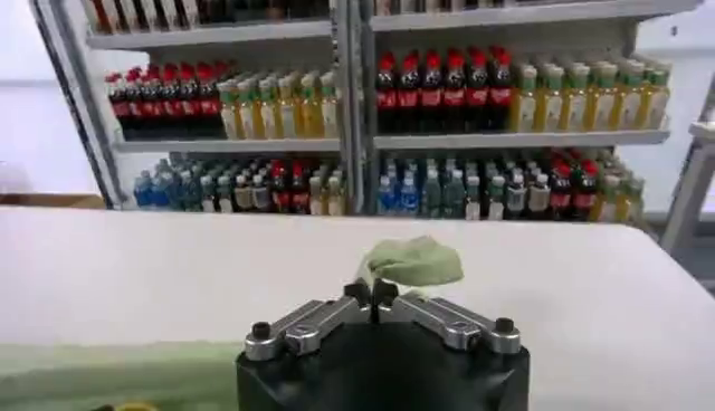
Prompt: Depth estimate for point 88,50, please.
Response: 190.1 centimeters.

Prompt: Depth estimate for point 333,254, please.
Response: 48.0 centimeters.

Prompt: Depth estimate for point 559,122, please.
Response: 114.0 centimeters.

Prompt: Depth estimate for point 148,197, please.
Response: 143.6 centimeters.

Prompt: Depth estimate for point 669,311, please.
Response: 35.7 centimeters.

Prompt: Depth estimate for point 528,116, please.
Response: 114.1 centimeters.

